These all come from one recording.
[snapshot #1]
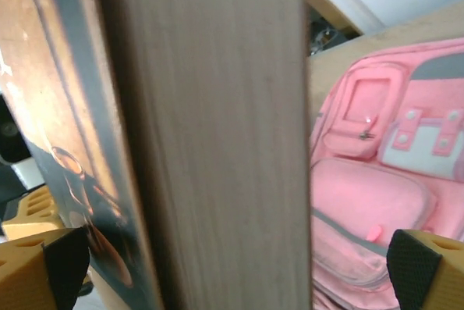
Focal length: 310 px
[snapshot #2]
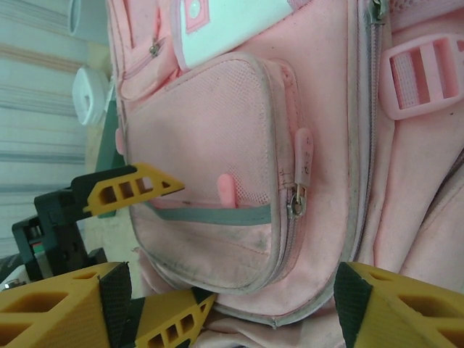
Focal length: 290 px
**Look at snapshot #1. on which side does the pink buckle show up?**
right

